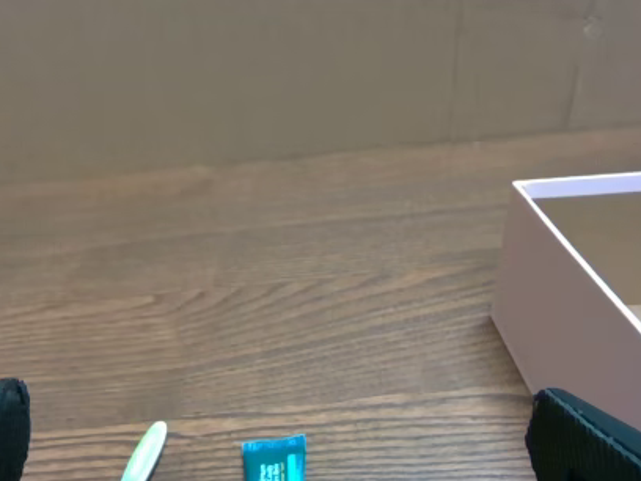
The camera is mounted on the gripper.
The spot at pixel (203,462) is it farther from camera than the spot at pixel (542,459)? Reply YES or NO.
YES
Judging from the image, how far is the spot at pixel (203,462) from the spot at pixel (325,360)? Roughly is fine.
About 99mm
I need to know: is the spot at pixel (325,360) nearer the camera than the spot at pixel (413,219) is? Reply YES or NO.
YES
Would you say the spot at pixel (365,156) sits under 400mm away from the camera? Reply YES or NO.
NO
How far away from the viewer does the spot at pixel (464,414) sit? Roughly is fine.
About 295mm
